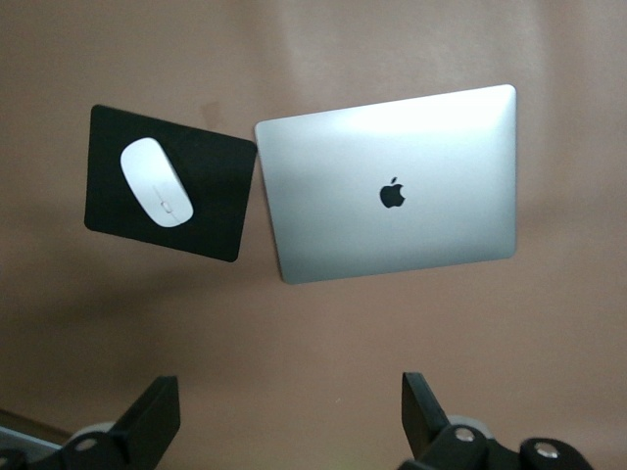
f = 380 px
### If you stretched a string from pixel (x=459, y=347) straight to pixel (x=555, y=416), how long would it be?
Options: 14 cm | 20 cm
20 cm

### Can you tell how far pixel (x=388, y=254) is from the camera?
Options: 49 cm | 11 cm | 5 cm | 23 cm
49 cm

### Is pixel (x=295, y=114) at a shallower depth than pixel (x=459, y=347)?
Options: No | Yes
Yes

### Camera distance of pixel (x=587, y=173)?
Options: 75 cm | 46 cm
46 cm

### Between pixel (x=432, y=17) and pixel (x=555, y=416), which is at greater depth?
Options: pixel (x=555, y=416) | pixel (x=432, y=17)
pixel (x=555, y=416)

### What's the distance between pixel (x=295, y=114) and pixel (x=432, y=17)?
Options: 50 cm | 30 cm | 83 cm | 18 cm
18 cm

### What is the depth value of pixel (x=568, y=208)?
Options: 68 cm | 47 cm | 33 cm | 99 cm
47 cm

